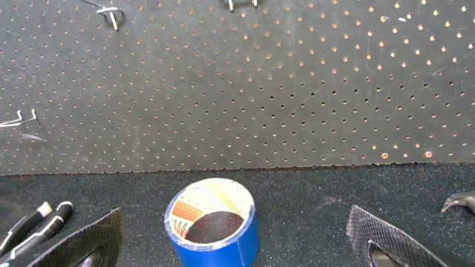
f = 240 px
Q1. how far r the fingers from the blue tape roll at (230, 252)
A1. ~0.128 m

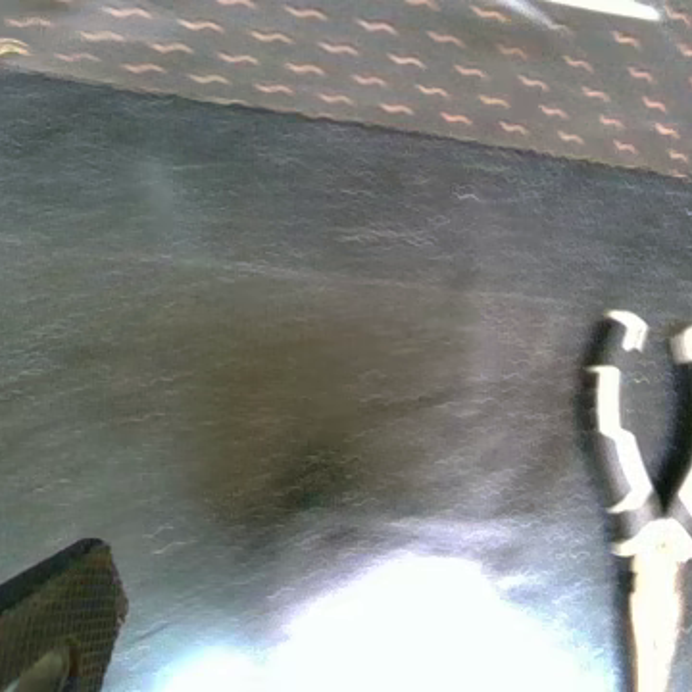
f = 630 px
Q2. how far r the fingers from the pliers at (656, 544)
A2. ~0.187 m

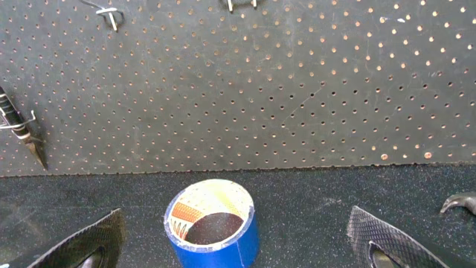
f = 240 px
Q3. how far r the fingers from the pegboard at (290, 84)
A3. ~0.231 m

